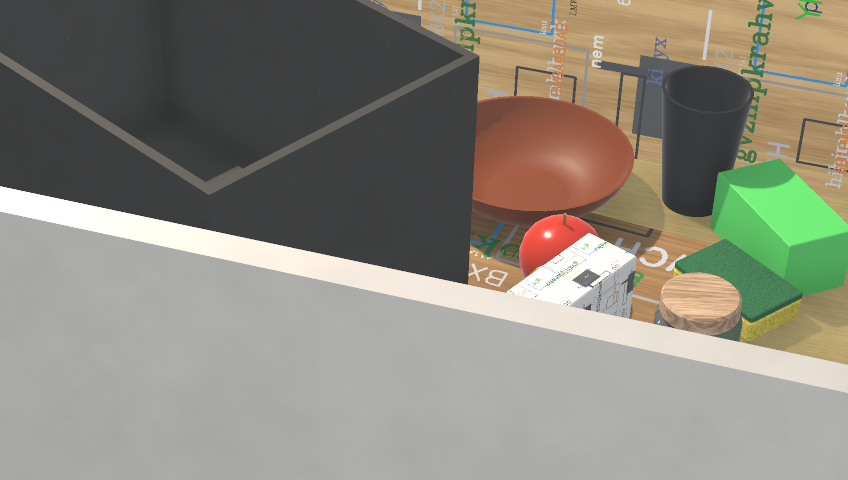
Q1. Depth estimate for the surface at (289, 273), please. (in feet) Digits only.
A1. 3

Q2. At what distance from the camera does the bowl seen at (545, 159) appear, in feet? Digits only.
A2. 5

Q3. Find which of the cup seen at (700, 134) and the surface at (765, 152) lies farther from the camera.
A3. surface at (765, 152)

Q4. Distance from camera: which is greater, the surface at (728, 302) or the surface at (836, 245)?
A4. surface at (836, 245)

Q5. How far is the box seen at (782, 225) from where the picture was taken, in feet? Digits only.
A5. 5

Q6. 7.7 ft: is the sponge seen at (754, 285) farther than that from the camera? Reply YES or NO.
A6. NO

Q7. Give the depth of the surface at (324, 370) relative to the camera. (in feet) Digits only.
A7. 3

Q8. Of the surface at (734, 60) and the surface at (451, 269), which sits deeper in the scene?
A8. surface at (734, 60)

